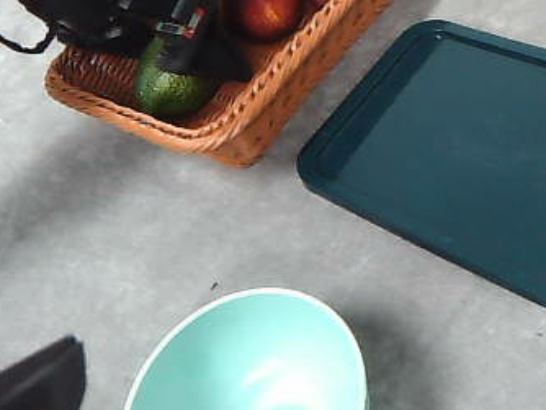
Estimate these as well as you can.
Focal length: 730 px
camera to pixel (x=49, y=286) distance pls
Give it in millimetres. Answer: 511 millimetres
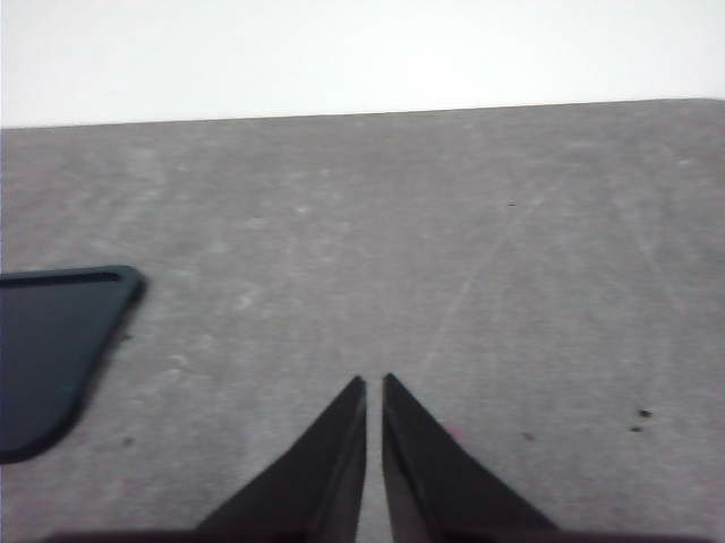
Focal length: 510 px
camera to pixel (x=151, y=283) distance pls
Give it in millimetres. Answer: 369 millimetres
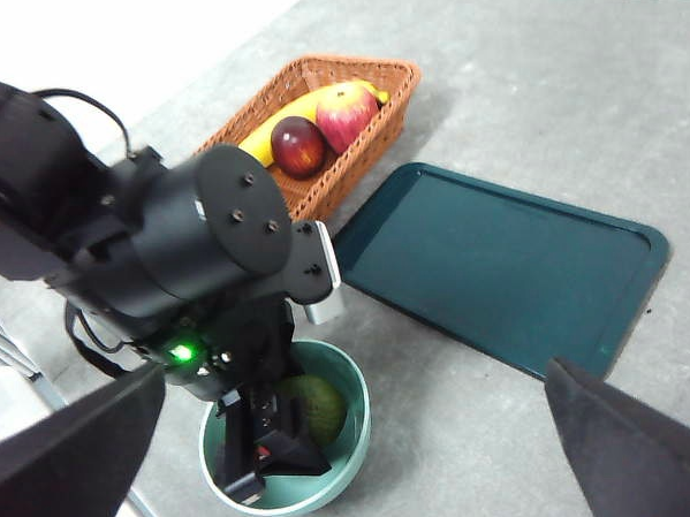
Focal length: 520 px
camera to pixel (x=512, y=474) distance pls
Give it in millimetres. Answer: 339 millimetres
